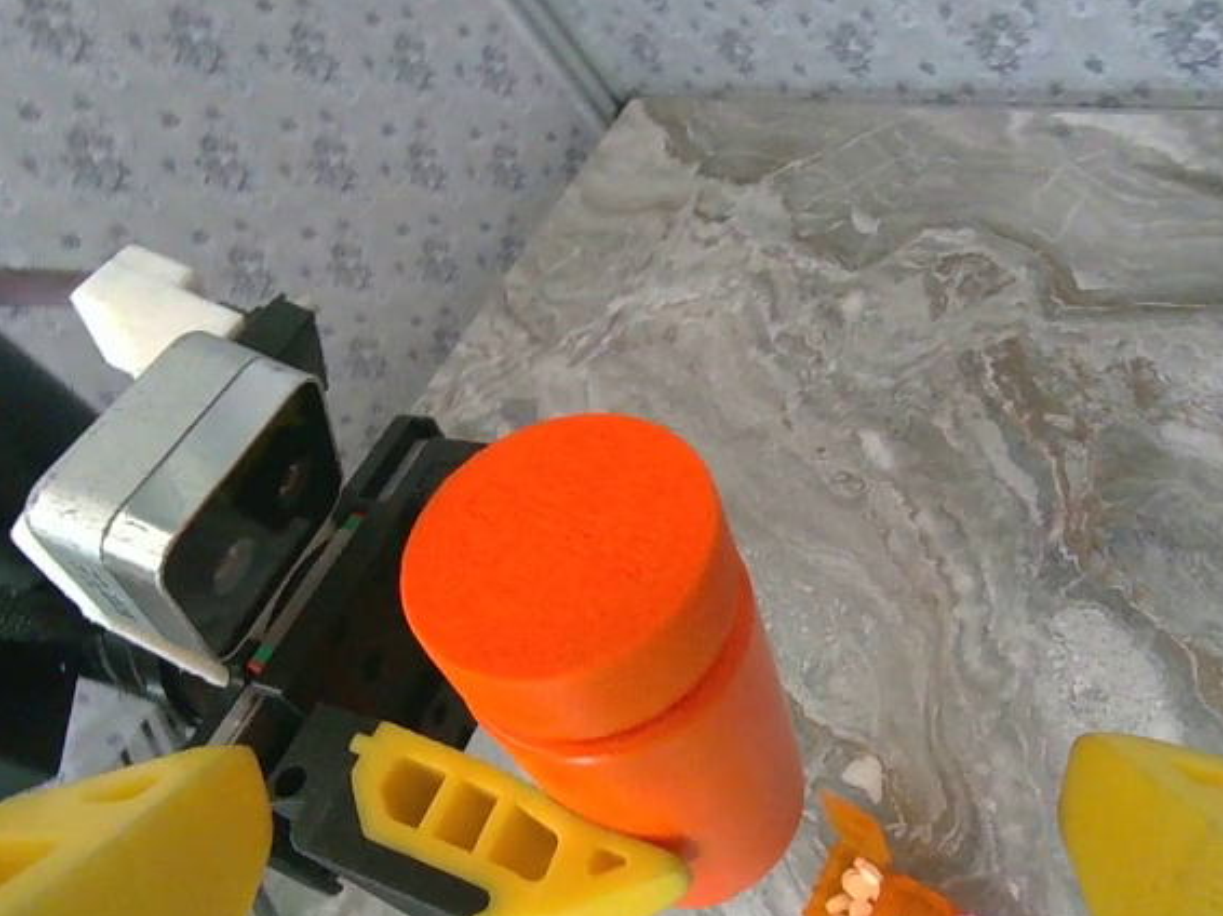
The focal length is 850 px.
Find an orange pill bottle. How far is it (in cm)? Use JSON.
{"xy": [578, 590], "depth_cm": 12.0}
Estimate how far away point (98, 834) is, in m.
0.070
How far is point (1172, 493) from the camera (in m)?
0.386
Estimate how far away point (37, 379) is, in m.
0.190
